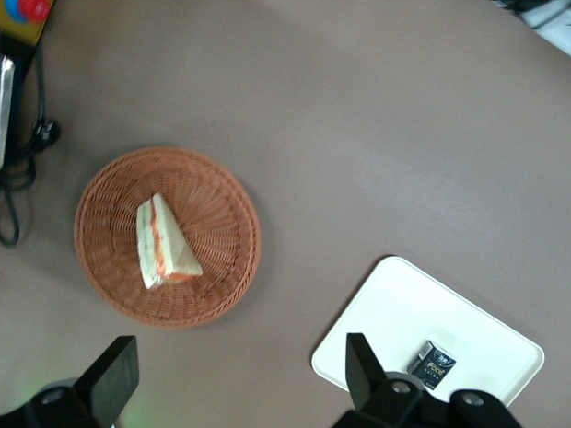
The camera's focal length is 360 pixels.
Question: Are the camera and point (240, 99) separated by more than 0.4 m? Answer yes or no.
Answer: yes

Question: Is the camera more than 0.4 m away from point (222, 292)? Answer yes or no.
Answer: yes

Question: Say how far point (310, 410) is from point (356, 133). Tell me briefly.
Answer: Going straight from point (310, 410) to point (356, 133) covers 0.519 m.

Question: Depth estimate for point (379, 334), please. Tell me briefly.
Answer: Relative to the camera, point (379, 334) sits at a depth of 0.645 m.

